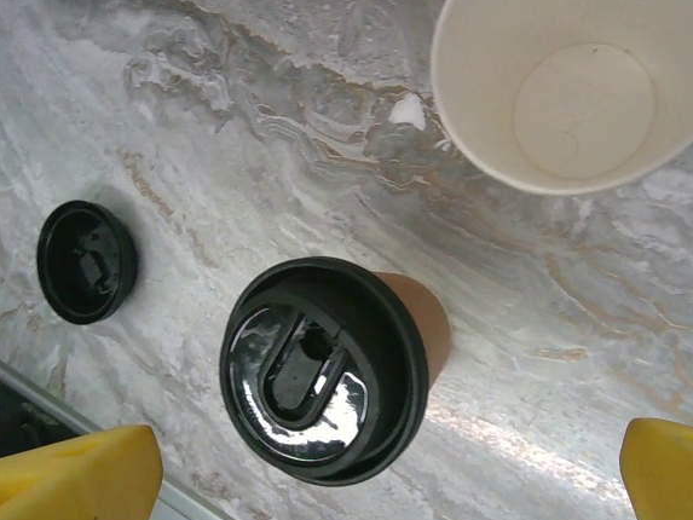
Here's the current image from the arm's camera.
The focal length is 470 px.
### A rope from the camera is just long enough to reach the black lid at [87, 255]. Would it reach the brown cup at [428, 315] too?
yes

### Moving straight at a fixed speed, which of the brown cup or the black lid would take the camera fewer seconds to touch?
the brown cup

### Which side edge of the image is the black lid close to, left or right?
left

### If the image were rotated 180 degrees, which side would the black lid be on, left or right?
right

